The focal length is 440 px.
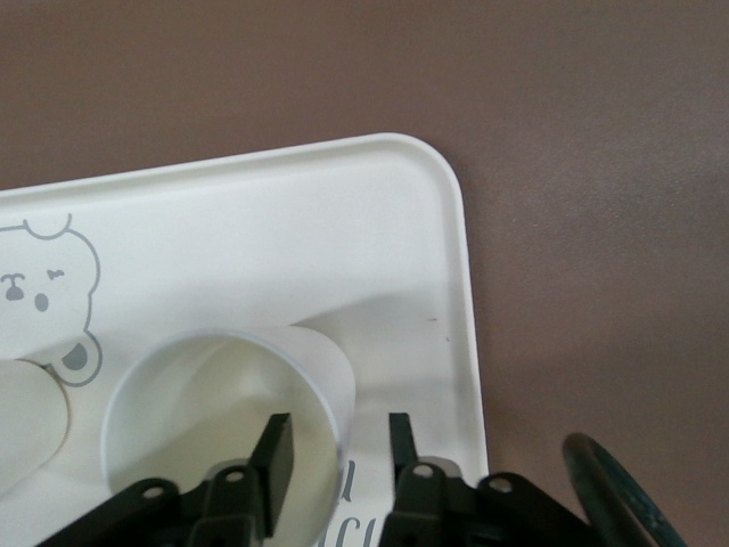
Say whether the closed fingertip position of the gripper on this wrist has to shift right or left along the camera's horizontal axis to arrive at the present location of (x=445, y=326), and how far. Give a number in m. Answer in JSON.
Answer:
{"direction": "right", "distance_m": 0.047}

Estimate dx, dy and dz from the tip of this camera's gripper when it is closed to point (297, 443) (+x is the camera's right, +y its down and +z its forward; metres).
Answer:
(-0.020, 0.016, 0.033)

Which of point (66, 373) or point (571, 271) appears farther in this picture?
point (66, 373)

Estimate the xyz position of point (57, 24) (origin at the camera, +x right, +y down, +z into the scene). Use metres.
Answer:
(-0.160, -0.130, 0.226)

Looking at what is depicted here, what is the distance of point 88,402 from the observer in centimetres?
22.9

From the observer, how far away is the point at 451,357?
0.660 feet

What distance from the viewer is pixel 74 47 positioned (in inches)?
8.86

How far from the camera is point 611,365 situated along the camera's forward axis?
19.4cm

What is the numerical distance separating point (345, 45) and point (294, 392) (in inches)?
6.51

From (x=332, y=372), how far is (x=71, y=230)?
16.2 cm

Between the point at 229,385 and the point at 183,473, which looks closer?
the point at 183,473

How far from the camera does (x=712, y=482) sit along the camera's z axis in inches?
7.46

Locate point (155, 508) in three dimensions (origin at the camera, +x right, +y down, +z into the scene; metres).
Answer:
(-0.050, 0.055, 0.103)

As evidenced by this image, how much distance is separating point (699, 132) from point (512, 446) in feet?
0.522

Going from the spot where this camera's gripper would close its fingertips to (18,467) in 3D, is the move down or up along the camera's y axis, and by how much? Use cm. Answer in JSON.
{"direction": "down", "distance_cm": 3.0}

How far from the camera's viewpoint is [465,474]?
0.202m

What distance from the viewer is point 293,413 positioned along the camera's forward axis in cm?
20.8

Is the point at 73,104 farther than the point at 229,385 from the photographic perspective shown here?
Yes

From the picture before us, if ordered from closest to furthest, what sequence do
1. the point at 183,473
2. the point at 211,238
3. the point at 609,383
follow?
the point at 183,473
the point at 609,383
the point at 211,238

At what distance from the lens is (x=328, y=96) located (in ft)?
0.682

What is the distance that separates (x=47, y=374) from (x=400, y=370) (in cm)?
18.4

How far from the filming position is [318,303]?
210mm

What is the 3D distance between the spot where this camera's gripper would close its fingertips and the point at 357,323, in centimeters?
5.8

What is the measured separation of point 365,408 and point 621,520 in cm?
13.1

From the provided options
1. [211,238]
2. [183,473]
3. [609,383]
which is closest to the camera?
[183,473]

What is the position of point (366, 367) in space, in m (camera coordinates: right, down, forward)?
(-0.001, 0.043, 0.207)

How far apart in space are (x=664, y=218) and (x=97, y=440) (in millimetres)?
296
